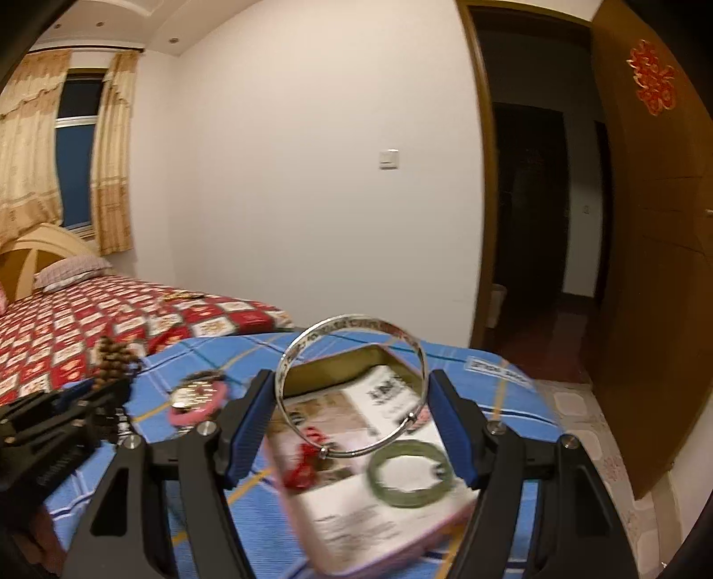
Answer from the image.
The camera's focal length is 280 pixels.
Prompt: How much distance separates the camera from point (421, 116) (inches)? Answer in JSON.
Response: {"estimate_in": 39.5}

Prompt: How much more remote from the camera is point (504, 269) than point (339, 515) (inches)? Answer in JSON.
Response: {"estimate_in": 87.8}

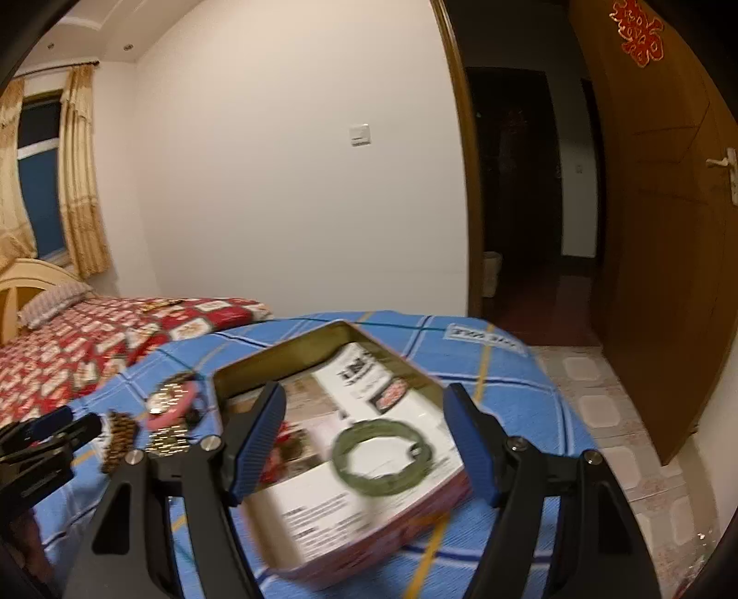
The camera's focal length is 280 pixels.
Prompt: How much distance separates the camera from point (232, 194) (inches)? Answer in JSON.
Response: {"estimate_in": 54.5}

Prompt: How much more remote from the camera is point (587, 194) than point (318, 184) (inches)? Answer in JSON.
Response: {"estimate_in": 26.1}

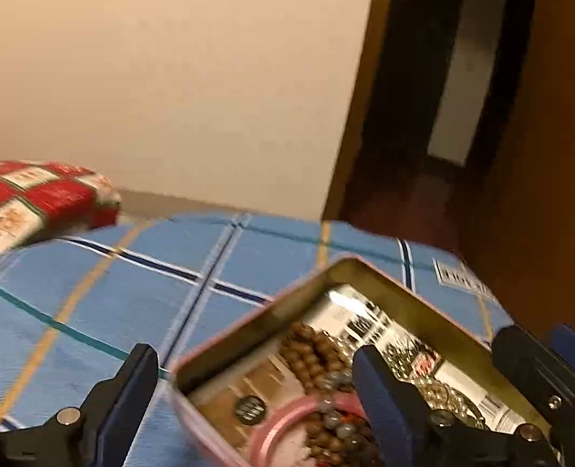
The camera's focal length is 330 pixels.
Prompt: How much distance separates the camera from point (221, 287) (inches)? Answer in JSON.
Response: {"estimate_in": 9.2}

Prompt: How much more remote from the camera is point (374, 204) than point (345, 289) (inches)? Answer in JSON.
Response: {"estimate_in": 67.9}

